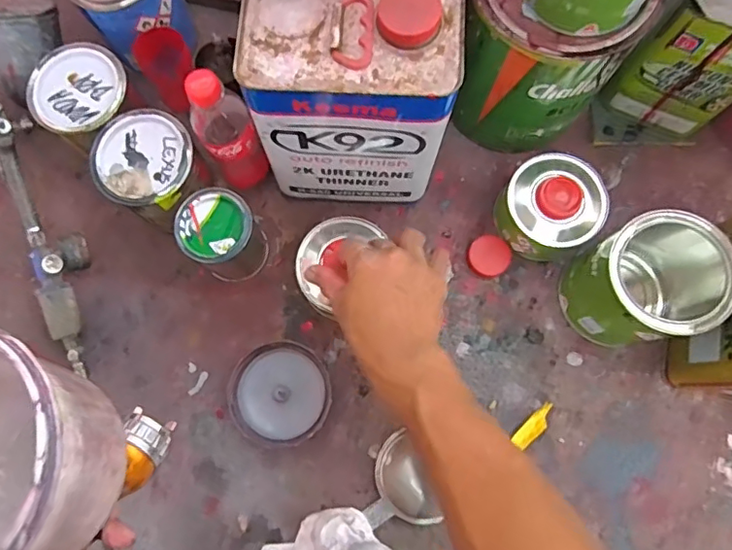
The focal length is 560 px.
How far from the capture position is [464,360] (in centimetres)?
61.1

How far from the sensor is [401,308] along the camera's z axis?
1.444 feet

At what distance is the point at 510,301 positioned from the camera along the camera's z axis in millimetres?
627

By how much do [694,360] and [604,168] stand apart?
0.763ft

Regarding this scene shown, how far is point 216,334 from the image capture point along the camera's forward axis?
2.011ft

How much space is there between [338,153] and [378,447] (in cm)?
30.4

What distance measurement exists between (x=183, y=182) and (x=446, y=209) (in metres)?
0.295

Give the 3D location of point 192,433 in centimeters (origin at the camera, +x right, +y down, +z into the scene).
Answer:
(-18.8, 17.2, 59.6)

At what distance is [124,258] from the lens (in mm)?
631

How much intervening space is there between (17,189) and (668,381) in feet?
2.337

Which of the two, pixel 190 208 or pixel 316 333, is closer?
pixel 190 208

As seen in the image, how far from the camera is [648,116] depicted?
0.658m

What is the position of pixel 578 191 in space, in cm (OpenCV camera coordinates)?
(21.5, -8.5, 57.9)

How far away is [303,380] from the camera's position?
0.596 meters

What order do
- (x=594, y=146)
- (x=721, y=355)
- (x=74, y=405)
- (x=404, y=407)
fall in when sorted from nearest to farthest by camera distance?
(x=74, y=405), (x=404, y=407), (x=721, y=355), (x=594, y=146)

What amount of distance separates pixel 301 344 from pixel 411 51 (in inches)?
12.33

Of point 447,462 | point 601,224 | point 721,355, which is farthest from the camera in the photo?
point 601,224

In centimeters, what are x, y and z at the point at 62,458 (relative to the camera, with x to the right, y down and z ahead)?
(-10.5, 6.3, 18.8)

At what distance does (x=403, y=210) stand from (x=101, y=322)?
36.9 centimetres

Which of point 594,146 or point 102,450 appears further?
point 594,146

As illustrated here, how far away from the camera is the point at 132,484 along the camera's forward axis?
1.159ft

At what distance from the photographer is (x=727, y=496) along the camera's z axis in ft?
1.931
